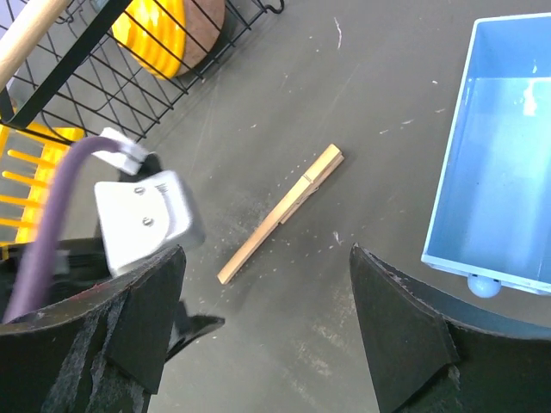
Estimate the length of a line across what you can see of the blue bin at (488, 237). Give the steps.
Actual size ≈ 18.3 cm
Edges: (486, 19), (486, 296)
Size in the image = 296 - 19 = 277 px
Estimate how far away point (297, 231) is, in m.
0.330
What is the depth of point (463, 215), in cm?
26.3
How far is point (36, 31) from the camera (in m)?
0.260
